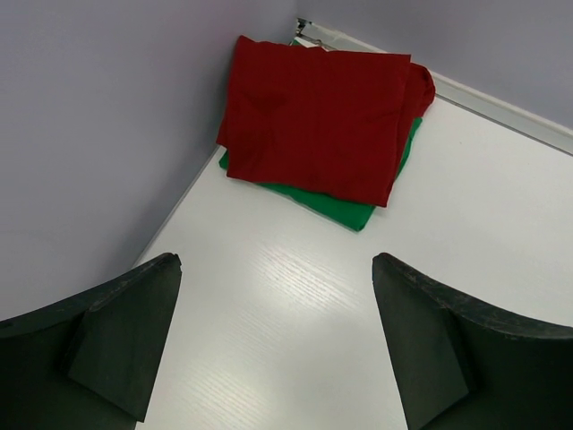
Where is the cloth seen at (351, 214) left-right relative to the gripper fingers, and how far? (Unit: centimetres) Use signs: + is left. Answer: -8.6
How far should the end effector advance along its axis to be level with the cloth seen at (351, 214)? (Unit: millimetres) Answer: 206
